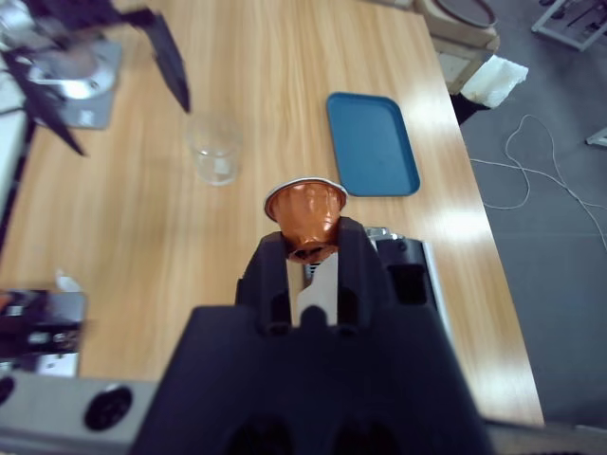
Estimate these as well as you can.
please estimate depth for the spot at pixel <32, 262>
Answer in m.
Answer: 0.354m.
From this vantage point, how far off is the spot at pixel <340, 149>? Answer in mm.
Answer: 532mm.
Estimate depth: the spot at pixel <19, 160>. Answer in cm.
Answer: 39.2cm.
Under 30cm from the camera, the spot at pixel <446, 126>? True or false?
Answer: False.
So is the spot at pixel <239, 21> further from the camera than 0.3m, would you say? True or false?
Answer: True.
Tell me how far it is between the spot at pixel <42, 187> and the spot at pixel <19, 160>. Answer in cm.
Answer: 6.1cm.
